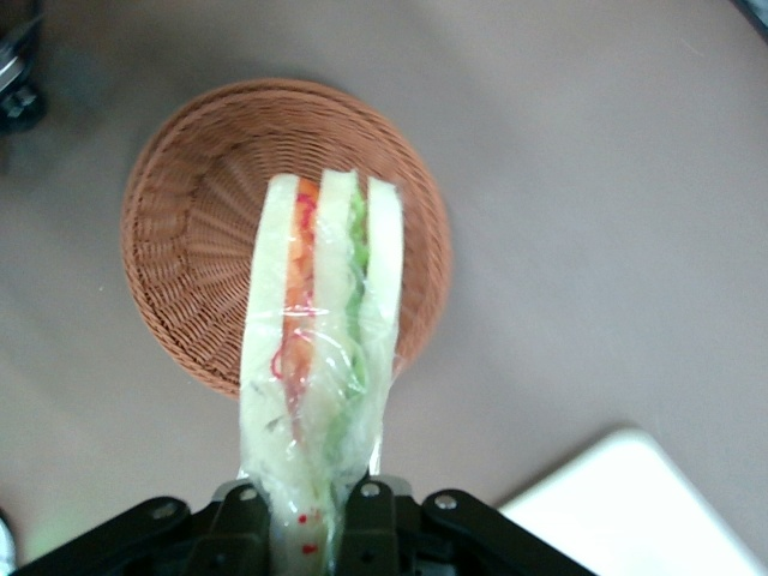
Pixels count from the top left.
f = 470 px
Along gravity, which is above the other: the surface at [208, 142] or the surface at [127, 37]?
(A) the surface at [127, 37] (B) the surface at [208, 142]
B

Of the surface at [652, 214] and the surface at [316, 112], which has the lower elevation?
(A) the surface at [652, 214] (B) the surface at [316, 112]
A

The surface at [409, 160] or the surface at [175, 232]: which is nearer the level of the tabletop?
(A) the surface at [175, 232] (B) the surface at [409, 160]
A

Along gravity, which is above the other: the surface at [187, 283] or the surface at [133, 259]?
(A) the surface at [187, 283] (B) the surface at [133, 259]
B

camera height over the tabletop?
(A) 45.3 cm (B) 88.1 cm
A

